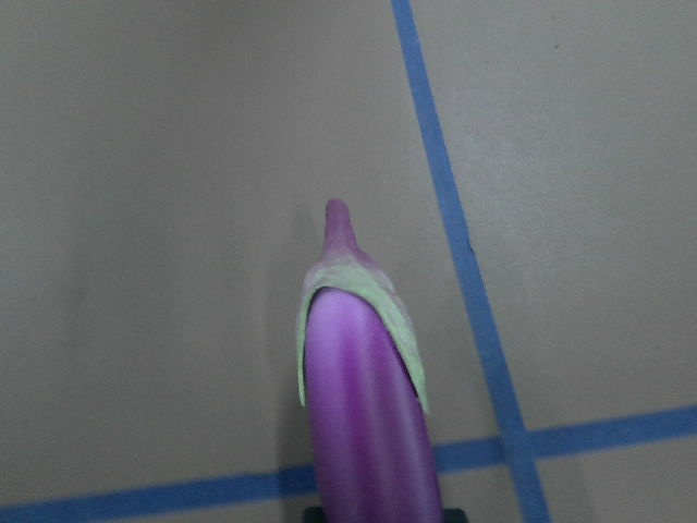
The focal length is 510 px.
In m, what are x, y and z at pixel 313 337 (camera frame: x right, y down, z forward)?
(-0.011, 0.022, 0.151)

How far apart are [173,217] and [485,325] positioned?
0.15 meters

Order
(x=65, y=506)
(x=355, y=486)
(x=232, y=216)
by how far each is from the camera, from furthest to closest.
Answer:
(x=232, y=216), (x=65, y=506), (x=355, y=486)

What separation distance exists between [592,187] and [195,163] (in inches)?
7.41

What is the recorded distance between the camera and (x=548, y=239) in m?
0.22

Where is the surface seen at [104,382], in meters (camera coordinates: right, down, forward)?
(-0.103, 0.050, 0.212)

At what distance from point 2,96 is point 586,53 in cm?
31.4

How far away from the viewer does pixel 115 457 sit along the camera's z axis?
0.20 metres

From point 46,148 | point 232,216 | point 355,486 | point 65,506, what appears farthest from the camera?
point 46,148

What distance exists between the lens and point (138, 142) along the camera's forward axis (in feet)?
0.85

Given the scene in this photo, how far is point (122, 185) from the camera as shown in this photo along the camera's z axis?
9.89 inches

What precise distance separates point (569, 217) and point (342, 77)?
0.436 ft

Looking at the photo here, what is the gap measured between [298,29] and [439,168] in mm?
118

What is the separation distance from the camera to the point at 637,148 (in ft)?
0.76

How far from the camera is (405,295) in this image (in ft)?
0.70

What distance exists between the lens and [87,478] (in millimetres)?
198

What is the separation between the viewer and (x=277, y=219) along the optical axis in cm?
23.6

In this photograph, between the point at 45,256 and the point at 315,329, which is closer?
the point at 315,329

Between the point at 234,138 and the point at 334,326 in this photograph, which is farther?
the point at 234,138

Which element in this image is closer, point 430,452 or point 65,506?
point 430,452

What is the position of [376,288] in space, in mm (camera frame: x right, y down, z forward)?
(9, 8, 158)

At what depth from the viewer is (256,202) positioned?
0.788ft
